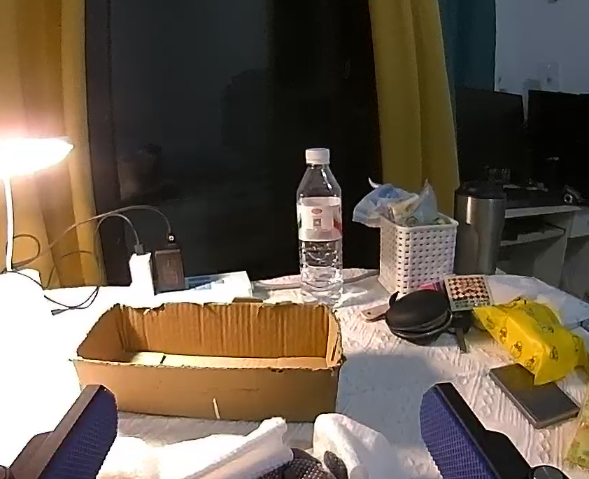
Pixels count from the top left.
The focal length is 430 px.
Point to a rolled white cloth. -> <344, 440>
Work out how far the spot at <71, 204> is from the camera's viewpoint. Report lengths in millimeters. -> About 738 mm.
What's the camera depth reading for the spot at <392, 356>, in millimeters? -> About 488 mm.
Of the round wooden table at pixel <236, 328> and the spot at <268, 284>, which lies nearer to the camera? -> Round wooden table not found.
Give a pixel on a lit desk lamp, and its distance along the optical axis in millimeters. -> <8, 159>, 407 mm
